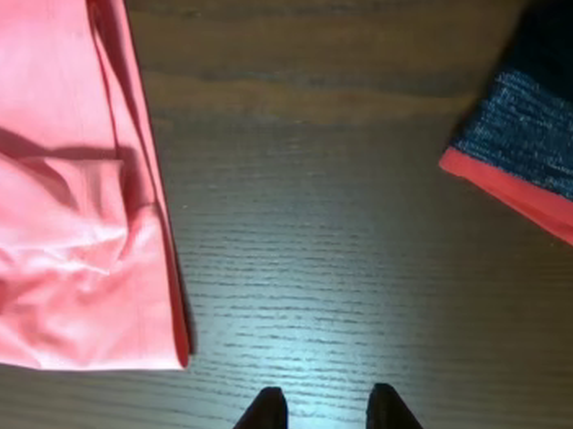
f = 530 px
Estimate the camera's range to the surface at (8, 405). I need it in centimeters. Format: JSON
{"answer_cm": 30.9}
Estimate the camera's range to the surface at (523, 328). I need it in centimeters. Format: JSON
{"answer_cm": 23.3}
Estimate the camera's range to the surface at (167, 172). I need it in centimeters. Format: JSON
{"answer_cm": 25.5}
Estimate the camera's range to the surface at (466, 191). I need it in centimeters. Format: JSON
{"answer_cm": 22.6}
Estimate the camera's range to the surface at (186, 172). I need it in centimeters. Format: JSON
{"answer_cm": 25.2}
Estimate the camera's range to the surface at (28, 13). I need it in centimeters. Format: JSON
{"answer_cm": 25.0}
